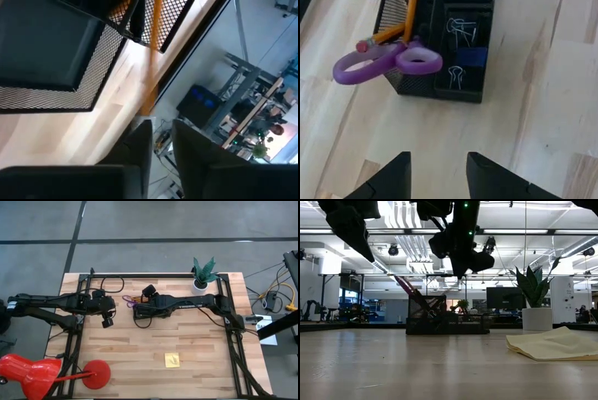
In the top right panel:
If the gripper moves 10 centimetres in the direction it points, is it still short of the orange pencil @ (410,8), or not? Yes
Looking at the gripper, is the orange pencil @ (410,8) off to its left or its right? Relative to the gripper, the orange pencil @ (410,8) is on the left.
